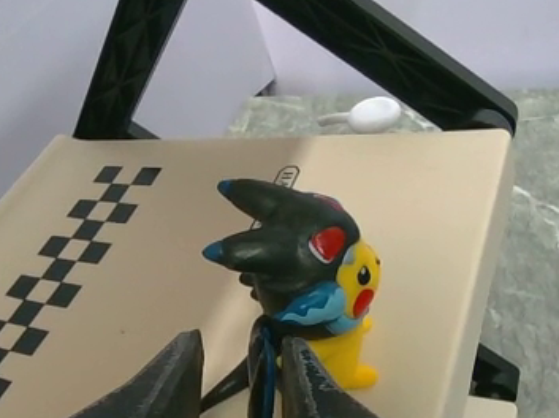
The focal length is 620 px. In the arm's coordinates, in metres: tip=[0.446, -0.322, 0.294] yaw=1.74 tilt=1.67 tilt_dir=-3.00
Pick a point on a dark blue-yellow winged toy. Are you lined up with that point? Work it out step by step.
Dark blue-yellow winged toy: pixel (304, 262)
Going straight down, the gripper lands at: (255, 377)
Error right in the picture ~ 0.020 m
Error up in the picture ~ 0.014 m
Picture right, in the arm's axes = (cos(yaw), sin(yaw)) = (cos(1.74), sin(1.74)) = (-0.168, 0.986)
Picture up, in the arm's axes = (-sin(yaw), cos(yaw)) = (-0.986, -0.168)
Move = error right * picture right + error up * picture up = 0.020 * (-0.168, 0.986) + 0.014 * (-0.986, -0.168) = (-0.017, 0.017) m
Target = tip + move = (0.446, -0.322) + (-0.017, 0.017) = (0.429, -0.305) m
Distance to move = sqrt((-0.017)**2 + 0.017**2) = 0.024 m
Lined up (within 0.02 m)? 0.024 >= 0.02, so no
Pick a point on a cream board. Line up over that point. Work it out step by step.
Cream board: pixel (37, 320)
Going straight down, the gripper lands at: (255, 377)
Error right in the picture ~ -0.106 m
Error up in the picture ~ 0.072 m
Picture right, in the arm's axes = (cos(yaw), sin(yaw)) = (cos(1.74), sin(1.74)) = (-0.168, 0.986)
Picture up, in the arm's axes = (-sin(yaw), cos(yaw)) = (-0.986, -0.168)
Move = error right * picture right + error up * picture up = -0.106 * (-0.168, 0.986) + 0.072 * (-0.986, -0.168) = (-0.053, -0.117) m
Target = tip + move = (0.446, -0.322) + (-0.053, -0.117) = (0.393, -0.439) m
Distance to move = sqrt((-0.053)**2 + (-0.117)**2) = 0.128 m
Lined up before moving (within 0.02 m)? 0.128 >= 0.02, so no
